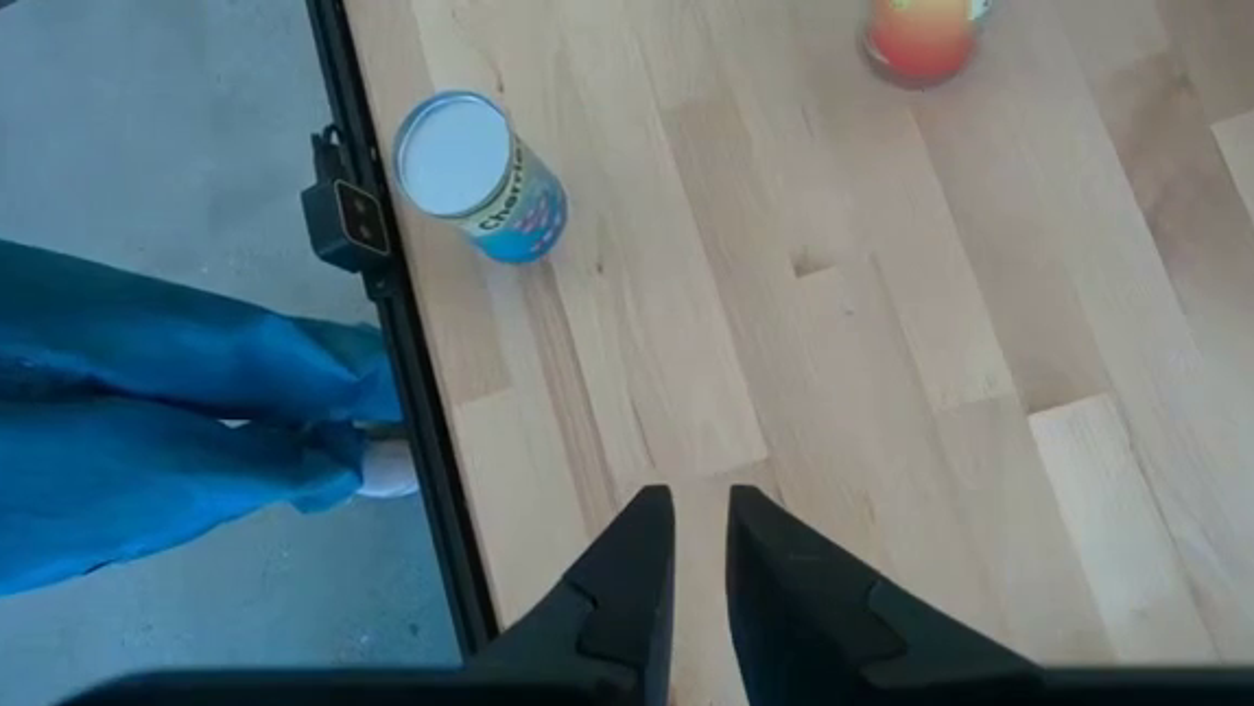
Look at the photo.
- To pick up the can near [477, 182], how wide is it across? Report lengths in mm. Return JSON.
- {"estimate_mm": 58}
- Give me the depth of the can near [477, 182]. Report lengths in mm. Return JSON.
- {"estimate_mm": 362}
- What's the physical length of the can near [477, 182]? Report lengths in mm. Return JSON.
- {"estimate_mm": 111}
